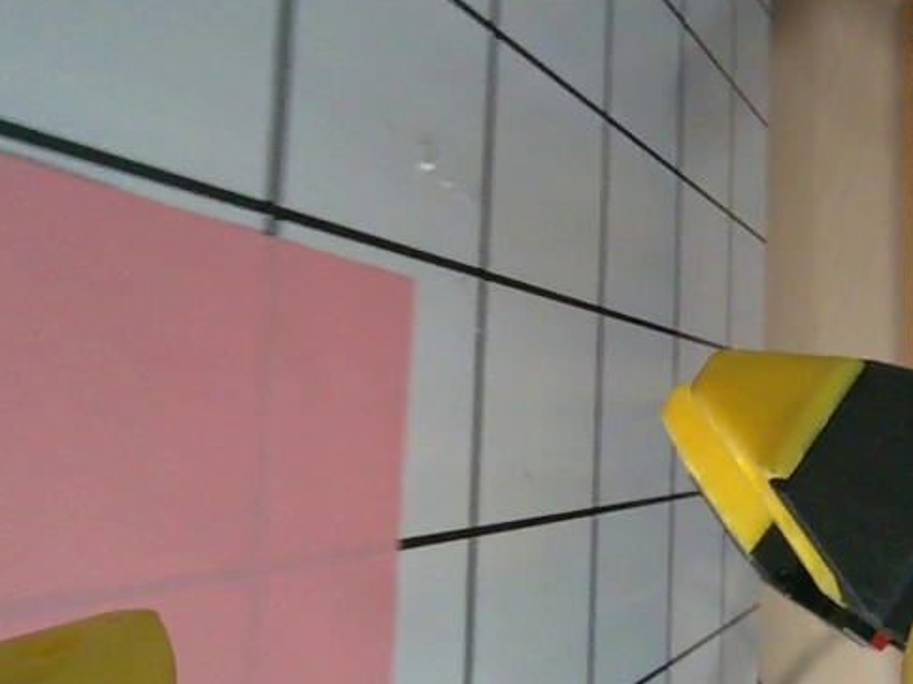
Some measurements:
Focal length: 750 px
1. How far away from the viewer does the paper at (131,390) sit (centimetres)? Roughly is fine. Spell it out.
eighteen centimetres
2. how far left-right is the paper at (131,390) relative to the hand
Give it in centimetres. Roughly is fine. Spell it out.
nine centimetres to the left
